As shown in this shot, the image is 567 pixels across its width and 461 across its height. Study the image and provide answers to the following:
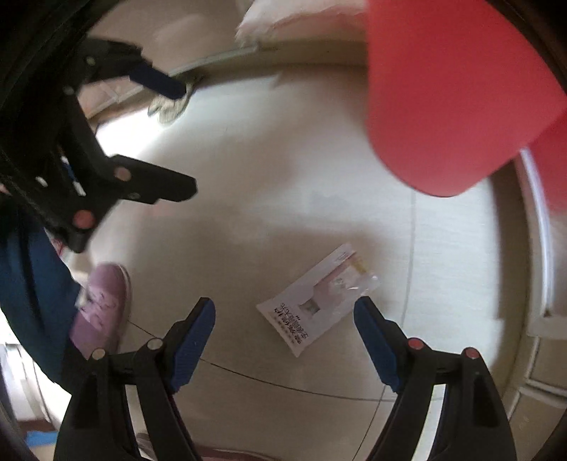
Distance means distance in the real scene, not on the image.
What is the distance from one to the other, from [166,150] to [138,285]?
0.209 metres

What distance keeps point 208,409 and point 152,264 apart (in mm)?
202

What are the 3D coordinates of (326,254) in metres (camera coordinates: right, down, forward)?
(0.039, 0.012, 0.204)

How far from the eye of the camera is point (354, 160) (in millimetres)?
216

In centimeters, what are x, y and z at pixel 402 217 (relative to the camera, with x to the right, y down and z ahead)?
(11.6, -2.4, 19.4)

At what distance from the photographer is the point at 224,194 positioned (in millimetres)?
242

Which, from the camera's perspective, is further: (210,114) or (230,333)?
(210,114)

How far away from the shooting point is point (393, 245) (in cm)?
19.1

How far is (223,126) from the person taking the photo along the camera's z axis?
0.266 meters

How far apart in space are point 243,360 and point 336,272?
5.12 inches

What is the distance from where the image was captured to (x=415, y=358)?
0.060 metres

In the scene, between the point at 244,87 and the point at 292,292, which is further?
the point at 244,87

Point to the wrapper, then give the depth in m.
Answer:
[317,301], 0.194 m

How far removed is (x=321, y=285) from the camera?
19.7 cm

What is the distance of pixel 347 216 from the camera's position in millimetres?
208

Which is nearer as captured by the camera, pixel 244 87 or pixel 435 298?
pixel 435 298

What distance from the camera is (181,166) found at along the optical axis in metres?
0.271

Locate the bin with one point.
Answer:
(450, 95)

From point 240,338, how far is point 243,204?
0.469ft
